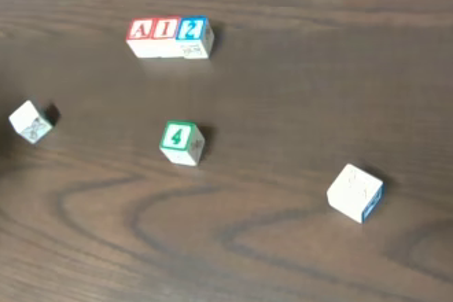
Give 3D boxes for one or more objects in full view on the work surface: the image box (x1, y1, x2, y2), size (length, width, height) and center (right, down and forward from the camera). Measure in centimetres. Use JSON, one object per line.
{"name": "white number cube", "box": [327, 163, 383, 224], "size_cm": [3.3, 3.3, 3.1], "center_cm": [10.1, 3.7, 36.0]}
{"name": "white number cube", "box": [161, 121, 205, 166], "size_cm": [3.3, 3.3, 3.0], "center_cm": [-4.1, -0.5, 42.5]}
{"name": "white number cube", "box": [176, 16, 214, 59], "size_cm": [3.1, 3.0, 3.2], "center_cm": [-3.1, -11.7, 48.1]}

